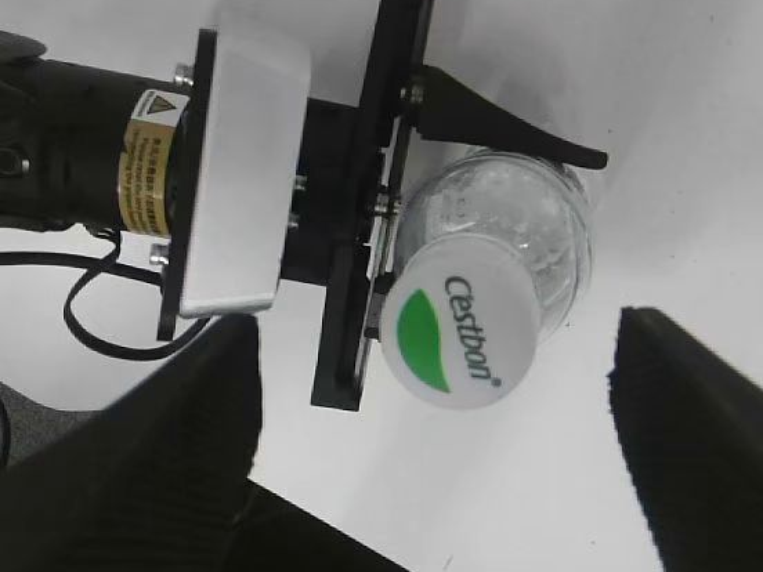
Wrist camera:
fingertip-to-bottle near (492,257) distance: 2.3 cm.
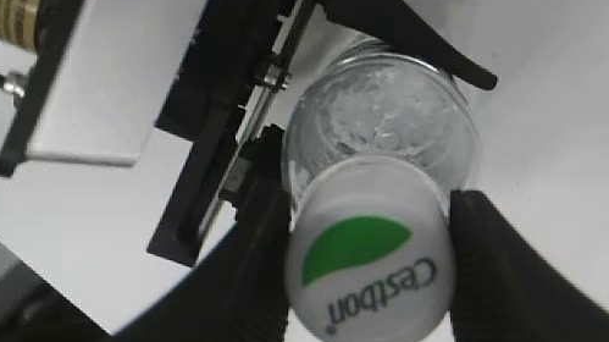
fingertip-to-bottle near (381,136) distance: 4.9 cm.
